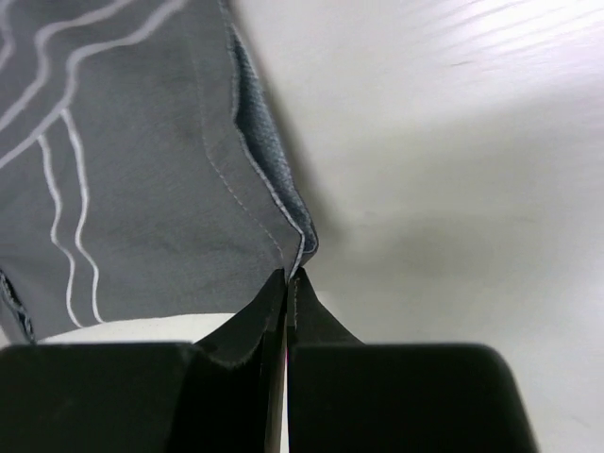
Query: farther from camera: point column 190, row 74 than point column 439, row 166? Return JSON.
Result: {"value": true}
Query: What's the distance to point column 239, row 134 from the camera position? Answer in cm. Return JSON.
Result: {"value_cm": 16.6}
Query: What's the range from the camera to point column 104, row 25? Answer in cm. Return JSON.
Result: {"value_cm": 18.5}
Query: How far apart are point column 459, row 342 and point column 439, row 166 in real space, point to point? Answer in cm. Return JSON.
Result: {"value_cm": 7.2}
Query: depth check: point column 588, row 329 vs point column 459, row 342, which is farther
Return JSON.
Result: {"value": "point column 459, row 342"}
